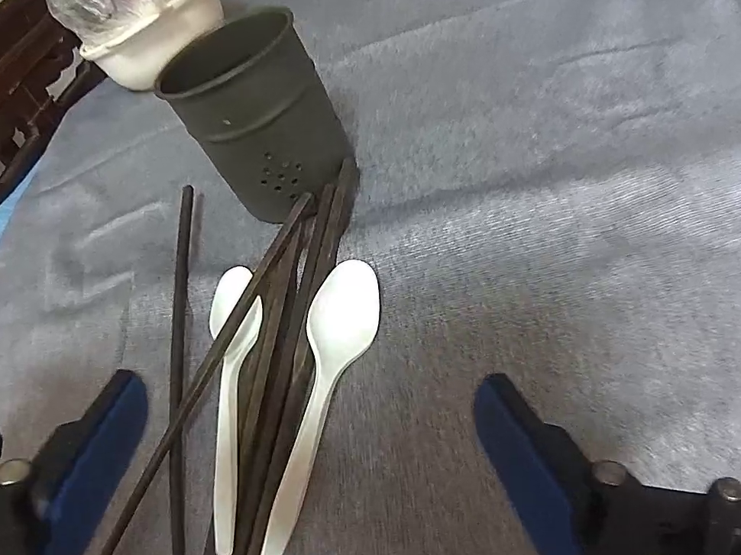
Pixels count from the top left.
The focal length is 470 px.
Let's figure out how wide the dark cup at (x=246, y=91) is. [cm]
7.1

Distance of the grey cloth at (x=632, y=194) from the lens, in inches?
7.5

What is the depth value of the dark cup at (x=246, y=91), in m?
0.207

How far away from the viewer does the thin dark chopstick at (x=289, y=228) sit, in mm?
252

